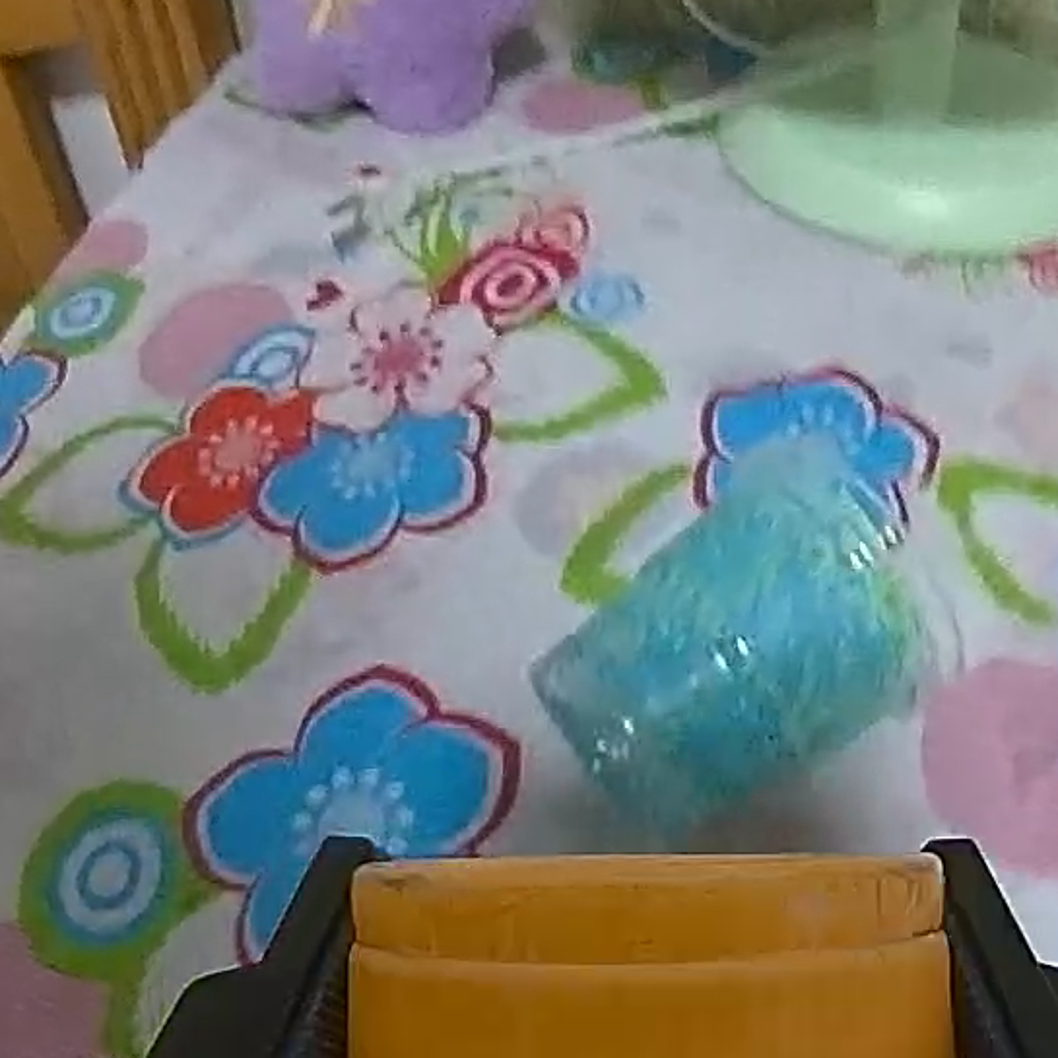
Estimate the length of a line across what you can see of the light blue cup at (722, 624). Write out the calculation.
True size ≈ 6.2 cm
Edges: (666, 541), (820, 768)
Size in pixels = √((820 - 666)² + (768 - 541)²) = 274 px
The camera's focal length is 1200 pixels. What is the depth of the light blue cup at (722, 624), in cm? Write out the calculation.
Distance = focal length · true size / size in pixels = 1200 · 6.2 / 274 = 27.2 cm
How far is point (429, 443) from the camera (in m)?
0.380
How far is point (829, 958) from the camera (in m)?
0.086
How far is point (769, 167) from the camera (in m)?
0.462
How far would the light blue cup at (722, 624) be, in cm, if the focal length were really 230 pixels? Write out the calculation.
Distance = focal length · true size / size in pixels = 230 · 6.2 / 274 = 5.2 cm
